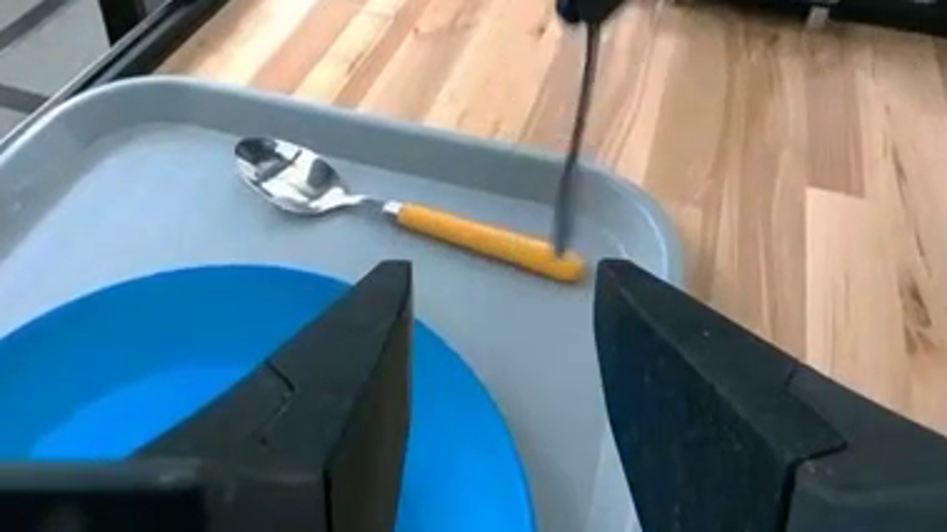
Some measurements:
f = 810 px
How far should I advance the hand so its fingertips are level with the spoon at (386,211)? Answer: About 301 millimeters.
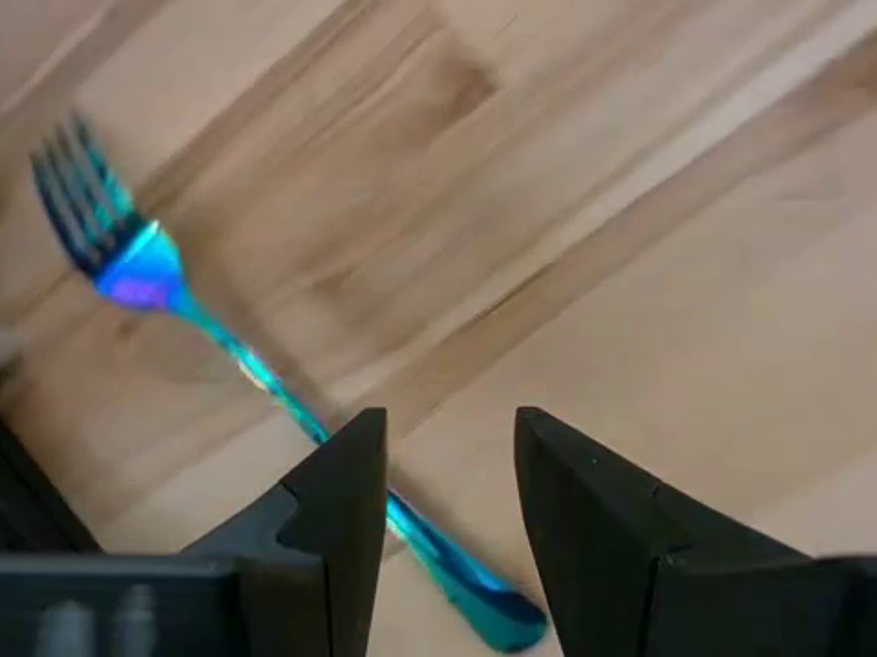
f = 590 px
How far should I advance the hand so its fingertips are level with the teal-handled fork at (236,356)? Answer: About 68 millimeters.
